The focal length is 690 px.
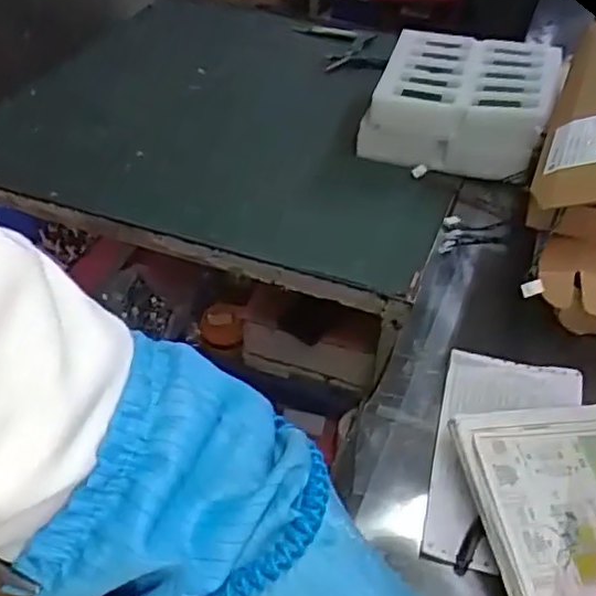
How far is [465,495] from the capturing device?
64.5 cm

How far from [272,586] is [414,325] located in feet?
1.995

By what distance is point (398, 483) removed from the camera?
0.652m

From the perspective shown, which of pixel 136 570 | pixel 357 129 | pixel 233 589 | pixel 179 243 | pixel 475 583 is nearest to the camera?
pixel 136 570

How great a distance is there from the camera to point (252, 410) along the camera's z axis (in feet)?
0.812

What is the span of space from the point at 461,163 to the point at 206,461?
0.901m

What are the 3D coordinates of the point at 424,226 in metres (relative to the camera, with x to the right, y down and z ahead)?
(0.183, -0.103, 0.992)

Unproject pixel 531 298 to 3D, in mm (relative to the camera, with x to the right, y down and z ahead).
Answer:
(260, 1, 763)

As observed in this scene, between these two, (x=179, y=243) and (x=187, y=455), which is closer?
(x=187, y=455)

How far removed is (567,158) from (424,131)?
29.7cm

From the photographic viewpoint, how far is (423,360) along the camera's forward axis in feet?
2.476

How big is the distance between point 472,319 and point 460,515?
0.235 m

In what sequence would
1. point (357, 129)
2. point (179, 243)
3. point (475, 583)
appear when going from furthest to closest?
point (357, 129), point (179, 243), point (475, 583)

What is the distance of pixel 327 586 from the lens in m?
0.232

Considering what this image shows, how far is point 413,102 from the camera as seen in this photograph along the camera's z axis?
1021 mm

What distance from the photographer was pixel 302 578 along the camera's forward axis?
0.229 m

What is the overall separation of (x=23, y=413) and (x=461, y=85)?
0.988m

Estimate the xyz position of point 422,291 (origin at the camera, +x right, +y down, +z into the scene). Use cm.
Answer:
(15.2, -0.7, 84.1)

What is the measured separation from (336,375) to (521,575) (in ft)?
1.968

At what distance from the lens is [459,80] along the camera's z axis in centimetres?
106.6

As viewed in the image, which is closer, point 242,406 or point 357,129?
point 242,406

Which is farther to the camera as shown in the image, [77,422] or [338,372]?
[338,372]

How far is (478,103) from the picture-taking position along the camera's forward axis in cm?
103.4
